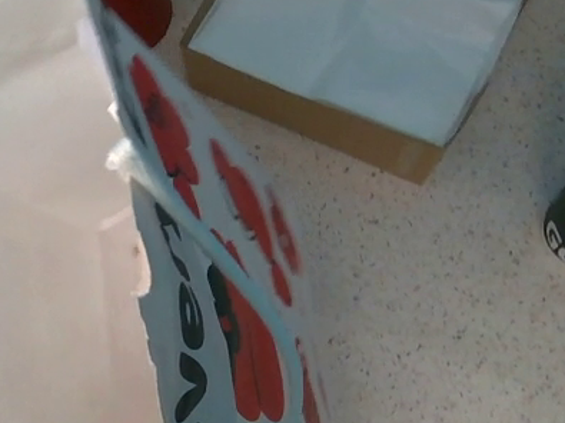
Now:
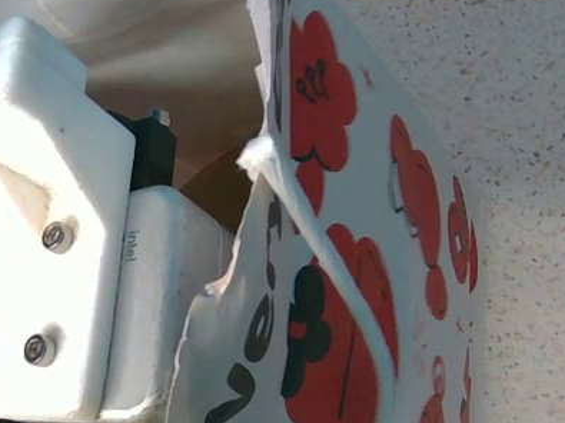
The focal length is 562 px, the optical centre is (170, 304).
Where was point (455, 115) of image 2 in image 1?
[344, 309]
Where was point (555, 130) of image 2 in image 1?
[414, 340]
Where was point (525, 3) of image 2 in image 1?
[406, 234]
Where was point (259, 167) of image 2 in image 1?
moved
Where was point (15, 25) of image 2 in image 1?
moved
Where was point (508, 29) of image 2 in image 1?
[392, 250]
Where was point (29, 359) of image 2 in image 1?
out of view
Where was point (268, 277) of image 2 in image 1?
moved
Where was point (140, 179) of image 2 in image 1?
moved
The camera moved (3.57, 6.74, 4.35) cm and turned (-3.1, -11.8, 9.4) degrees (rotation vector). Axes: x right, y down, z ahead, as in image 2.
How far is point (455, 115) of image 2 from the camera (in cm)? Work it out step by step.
Match in image 1: (344, 309)
Lens distortion: small
Without the rotation = (344, 309) rotated by (3.1, 11.8, -9.4) degrees = (477, 236)
Shift in y = 236 - 115 = 121 px
Pixels from centre = 236 - 304 = -68 px
Depth = (focal length × move down - pixels from centre × move ahead) / shift = (562 × 6.74 - (-68) × 4.35) / 121 = (3787.88 - (-295.8)) / 121 = 4083.68 / 121 = 33.7 cm
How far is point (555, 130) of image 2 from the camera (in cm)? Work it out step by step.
Match in image 1: (414, 340)
Lens distortion: small
Without the rotation = (414, 340) rotated by (3.1, 11.8, -9.4) degrees = (567, 257)
Shift in y = 257 - 130 = 127 px
Pixels from centre = 257 - 304 = -47 px
Depth = (focal length × move down - pixels from centre × move ahead) / shift = (562 × 6.74 - (-47) × 4.35) / 127 = (3787.88 - (-204.45)) / 127 = 3992.33 / 127 = 31.4 cm
